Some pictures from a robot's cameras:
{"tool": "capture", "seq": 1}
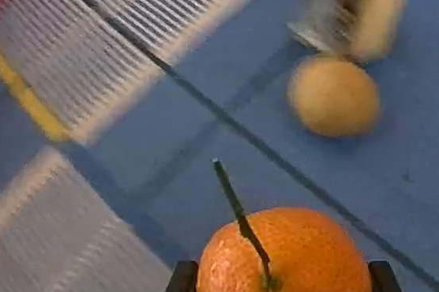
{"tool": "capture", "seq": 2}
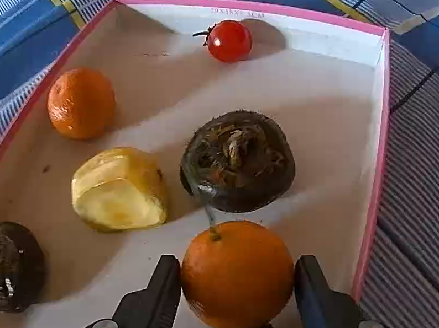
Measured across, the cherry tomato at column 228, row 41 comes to three centimetres.
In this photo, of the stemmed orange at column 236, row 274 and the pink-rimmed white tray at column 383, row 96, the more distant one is the pink-rimmed white tray.
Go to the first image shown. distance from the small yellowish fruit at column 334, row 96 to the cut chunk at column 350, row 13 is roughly three centimetres
